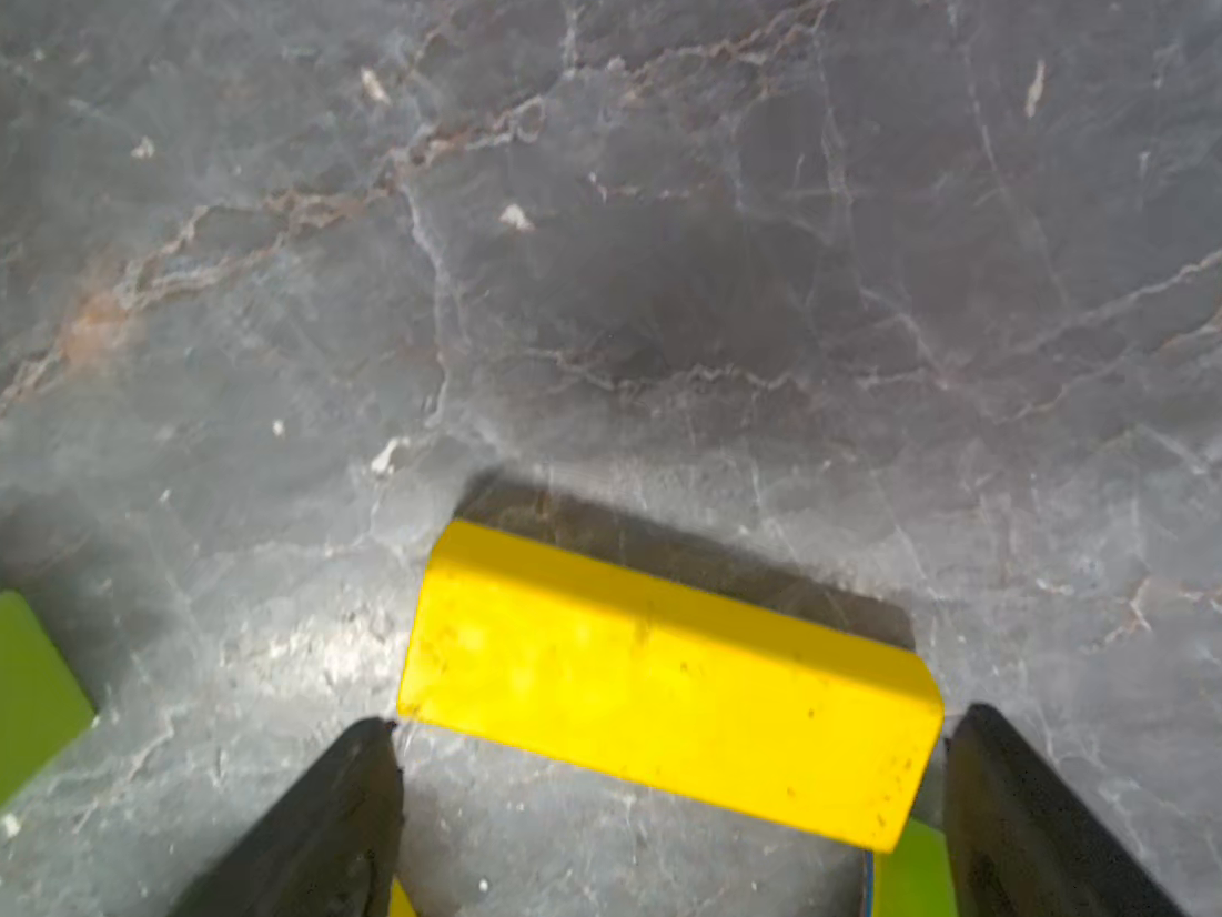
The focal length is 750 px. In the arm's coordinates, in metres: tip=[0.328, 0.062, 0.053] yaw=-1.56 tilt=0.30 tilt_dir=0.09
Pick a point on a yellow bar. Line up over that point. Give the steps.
Yellow bar: pixel (587, 663)
Spot straight below the gripper: (671, 650)
Gap right in the picture: about -0.014 m
Gap up in the picture: about -0.002 m
Picture right, in the arm's axes = (cos(yaw), sin(yaw)) = (cos(-1.56), sin(-1.56)) = (0.011, -1.000)
Picture up, in the arm's axes = (-sin(yaw), cos(yaw)) = (1.000, 0.011)
Move = gap right * picture right + gap up * picture up = -0.014 * (0.011, -1.000) + (-0.002) * (1.000, 0.011) = (-0.002, 0.014) m
Goal = tip + move = (0.328, 0.062) + (-0.002, 0.014) = (0.326, 0.076) m
Length of the move = sqrt((-0.002)^2 + 0.014^2) = 0.014 m
Lined up before moving (within 0.02 m)? 0.014 < 0.02, so yes
